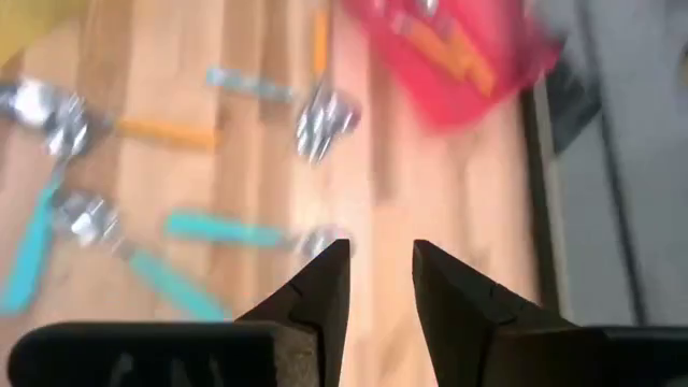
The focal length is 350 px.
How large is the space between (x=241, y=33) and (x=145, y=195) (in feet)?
0.691

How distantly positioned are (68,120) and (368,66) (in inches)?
12.87

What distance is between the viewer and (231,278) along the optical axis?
1.144 feet

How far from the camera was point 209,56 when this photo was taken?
1.266 feet

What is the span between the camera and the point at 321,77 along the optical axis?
42.0 centimetres

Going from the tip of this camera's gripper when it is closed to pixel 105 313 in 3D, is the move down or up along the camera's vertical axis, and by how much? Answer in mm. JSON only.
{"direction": "down", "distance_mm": 89}

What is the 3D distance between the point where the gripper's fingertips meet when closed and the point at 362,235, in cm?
29.0

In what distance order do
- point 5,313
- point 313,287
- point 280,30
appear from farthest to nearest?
point 280,30
point 5,313
point 313,287

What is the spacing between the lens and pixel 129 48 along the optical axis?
1.190 ft

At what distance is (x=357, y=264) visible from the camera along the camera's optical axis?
38.8cm

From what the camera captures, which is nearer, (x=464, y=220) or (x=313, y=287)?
(x=313, y=287)

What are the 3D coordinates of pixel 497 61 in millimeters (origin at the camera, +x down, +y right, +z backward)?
(-192, 214, -499)

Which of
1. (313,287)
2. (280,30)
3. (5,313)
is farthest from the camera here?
(280,30)

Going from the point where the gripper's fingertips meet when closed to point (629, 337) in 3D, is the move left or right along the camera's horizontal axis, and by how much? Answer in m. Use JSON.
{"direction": "right", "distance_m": 0.018}

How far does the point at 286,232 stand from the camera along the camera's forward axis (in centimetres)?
37.3

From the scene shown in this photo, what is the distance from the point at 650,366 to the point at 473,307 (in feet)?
0.110

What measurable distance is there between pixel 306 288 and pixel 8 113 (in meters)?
0.403

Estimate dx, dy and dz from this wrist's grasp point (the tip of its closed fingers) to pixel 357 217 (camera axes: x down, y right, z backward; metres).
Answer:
(0.007, -0.001, -0.290)

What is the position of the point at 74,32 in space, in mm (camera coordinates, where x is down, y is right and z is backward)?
(-165, -278, -350)

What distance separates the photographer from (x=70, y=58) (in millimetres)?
344

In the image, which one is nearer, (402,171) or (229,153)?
(229,153)

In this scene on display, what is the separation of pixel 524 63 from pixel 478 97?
0.247ft

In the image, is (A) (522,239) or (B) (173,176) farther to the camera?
(A) (522,239)

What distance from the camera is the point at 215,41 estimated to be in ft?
1.283

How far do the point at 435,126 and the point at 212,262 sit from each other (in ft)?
1.025

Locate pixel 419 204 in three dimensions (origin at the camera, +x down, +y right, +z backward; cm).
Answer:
(1.2, 8.7, -42.6)

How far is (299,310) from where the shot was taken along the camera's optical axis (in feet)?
0.207
